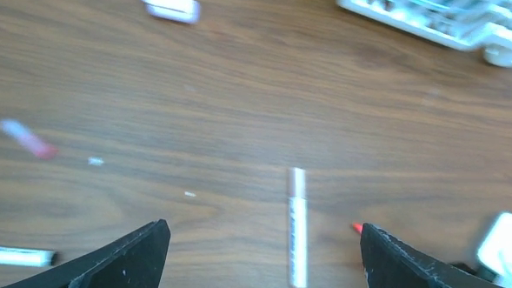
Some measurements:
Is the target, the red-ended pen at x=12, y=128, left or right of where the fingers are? Left
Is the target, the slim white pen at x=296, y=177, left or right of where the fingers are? Right
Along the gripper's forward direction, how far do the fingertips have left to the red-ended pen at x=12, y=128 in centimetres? 14.2 cm
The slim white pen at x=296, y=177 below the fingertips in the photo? No
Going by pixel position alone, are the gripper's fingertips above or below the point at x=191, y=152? Below
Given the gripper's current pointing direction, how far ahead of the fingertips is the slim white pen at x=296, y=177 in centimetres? 14.7 cm
